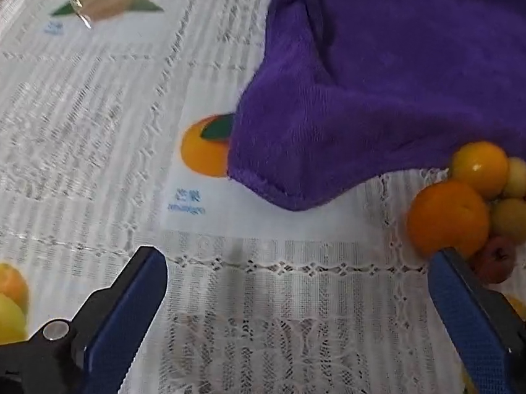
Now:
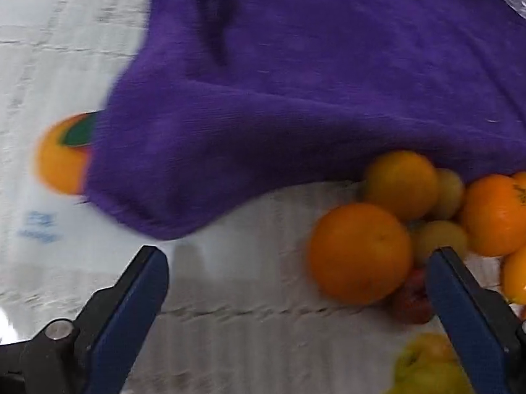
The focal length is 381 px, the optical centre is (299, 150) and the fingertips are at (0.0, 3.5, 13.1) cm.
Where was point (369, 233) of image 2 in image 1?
[454, 205]
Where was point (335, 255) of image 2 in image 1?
[427, 225]
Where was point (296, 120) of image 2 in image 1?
[398, 116]
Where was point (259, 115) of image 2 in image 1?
[370, 112]
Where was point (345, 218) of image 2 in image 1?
[435, 194]
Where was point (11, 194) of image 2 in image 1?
[159, 177]
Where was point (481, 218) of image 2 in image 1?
out of view
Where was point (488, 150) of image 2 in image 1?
out of view
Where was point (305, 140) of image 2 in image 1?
[405, 132]
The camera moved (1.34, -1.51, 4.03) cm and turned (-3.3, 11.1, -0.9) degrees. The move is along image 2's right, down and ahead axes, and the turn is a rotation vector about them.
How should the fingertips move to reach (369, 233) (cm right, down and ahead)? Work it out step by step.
In image 1: (454, 205)
Lens distortion: large, but it has little effect on this depth
With the camera's turn undone = (454, 205) rotated by (3.3, -11.1, 0.9) degrees = (372, 182)
Disparity in y = 182 − 233 = -51 px
Pixels from centre = 182 − 150 = 32 px
Depth = (focal length × move down − pixels from centre × move ahead) ÷ disparity = (381 × (-1.51) − 32 × 4.03) ÷ (-51) = (-575.31 − 128.96) ÷ (-51) = -704.27 ÷ (-51) = 13.8 cm
Right of the camera = (x − centre x) × depth ÷ focal length = (369 − 299) × 13.8 ÷ 381 = 2.5 cm
Down from the camera = (y − centre y) × depth ÷ focal length = (233 − 150) × 13.8 ÷ 381 = 3.0 cm
From the fingertips = (right, down, depth) − fingertips = (2.5, 3.0, 13.8) − (0.0, 3.5, 13.1) = (2.5, -0.5, 0.7) cm
Is that point where the fingertips would close? maybe
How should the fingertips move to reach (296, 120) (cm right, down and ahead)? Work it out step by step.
In image 1: (398, 116)
Lens distortion: too large to triangulate
Depth by eye ≈ 14.2 cm
Right of the camera = (x − centre x) × depth ÷ focal length = (296 − 299) × 14.2 ÷ 381 = -0.1 cm
Down from the camera = (y − centre y) × depth ÷ focal length = (120 − 150) × 14.2 ÷ 381 = -1.1 cm
From the fingertips = (right, down, depth) − fingertips = (-0.1, -1.1, 14.2) − (0.0, 3.5, 13.1) = (-0.1, -4.6, 1.1) cm
Is that point where the fingertips would close? no
